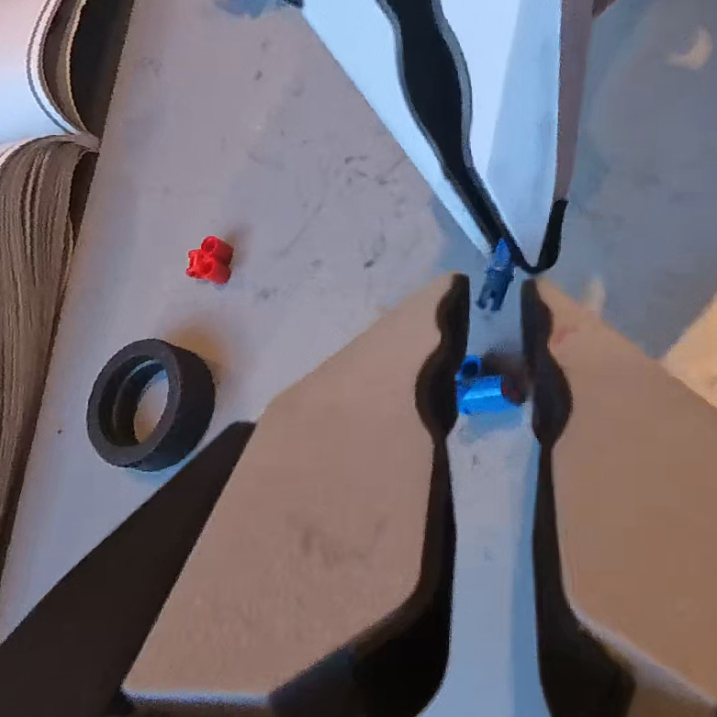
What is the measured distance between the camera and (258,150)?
0.28 metres

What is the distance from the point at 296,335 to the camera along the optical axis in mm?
246

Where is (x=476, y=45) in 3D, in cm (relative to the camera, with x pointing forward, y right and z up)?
(12.2, 2.1, 5.2)

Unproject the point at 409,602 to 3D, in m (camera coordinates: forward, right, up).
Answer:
(0.073, 0.006, -0.024)

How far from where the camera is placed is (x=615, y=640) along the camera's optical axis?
6.5 centimetres

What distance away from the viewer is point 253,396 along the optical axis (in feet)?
0.81

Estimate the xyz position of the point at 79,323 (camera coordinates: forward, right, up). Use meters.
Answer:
(0.309, -0.102, 0.013)

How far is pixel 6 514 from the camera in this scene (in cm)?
30.0

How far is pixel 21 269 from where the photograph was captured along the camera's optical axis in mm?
305

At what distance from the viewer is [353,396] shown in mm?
102

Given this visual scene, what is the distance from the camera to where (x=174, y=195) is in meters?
0.30

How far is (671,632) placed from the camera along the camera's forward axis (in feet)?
0.21
